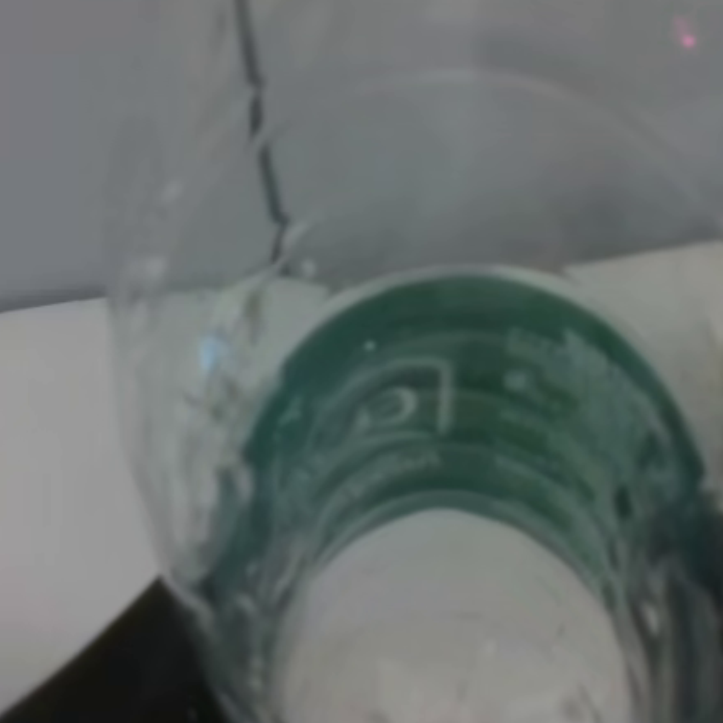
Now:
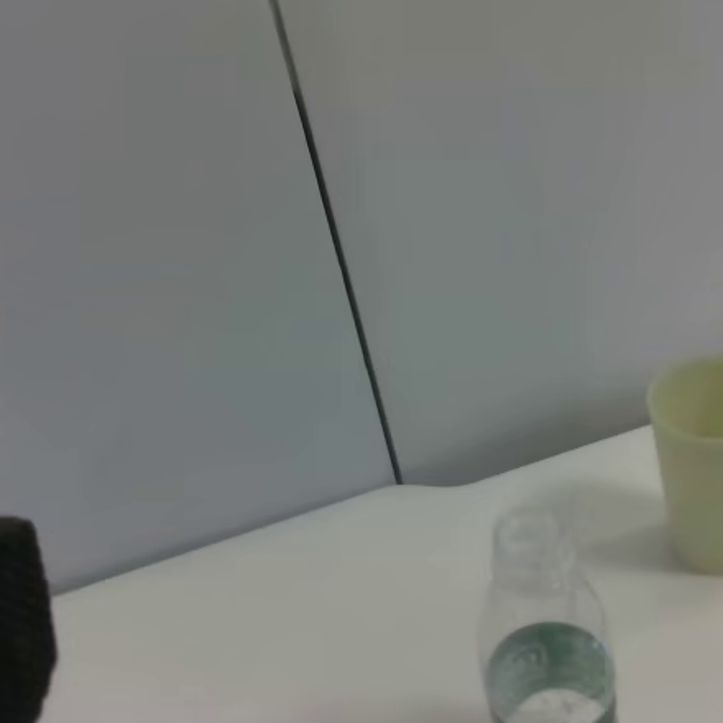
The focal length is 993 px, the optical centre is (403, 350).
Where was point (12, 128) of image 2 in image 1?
out of view
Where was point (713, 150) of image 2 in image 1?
out of view
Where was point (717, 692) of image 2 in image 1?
out of view
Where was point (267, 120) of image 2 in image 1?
out of view
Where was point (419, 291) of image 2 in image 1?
out of view
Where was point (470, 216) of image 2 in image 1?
out of view
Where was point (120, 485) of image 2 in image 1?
out of view
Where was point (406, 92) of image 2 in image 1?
out of view
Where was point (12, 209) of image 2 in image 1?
out of view
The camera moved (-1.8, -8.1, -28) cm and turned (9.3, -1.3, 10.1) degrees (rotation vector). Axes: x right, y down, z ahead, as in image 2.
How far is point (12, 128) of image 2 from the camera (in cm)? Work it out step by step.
Same point in image 1: out of view, so can't triangulate
Estimated depth ≈ 46.2 cm
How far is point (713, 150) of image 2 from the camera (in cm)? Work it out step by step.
Same point in image 1: out of view, so can't triangulate
Estimated depth ≈ 57.4 cm
